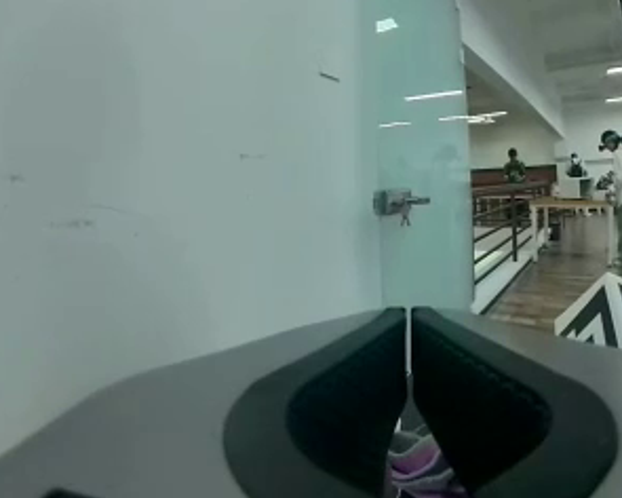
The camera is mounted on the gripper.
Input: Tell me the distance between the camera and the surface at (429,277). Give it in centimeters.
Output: 136.7 cm.
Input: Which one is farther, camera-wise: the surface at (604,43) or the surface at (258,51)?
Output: The surface at (604,43).
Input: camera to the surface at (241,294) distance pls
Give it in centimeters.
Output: 85.0 cm.
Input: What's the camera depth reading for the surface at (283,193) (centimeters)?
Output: 88.9 cm.
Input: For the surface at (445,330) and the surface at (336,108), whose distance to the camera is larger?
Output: The surface at (336,108).
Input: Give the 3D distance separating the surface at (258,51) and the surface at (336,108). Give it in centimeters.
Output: 31.0 cm.
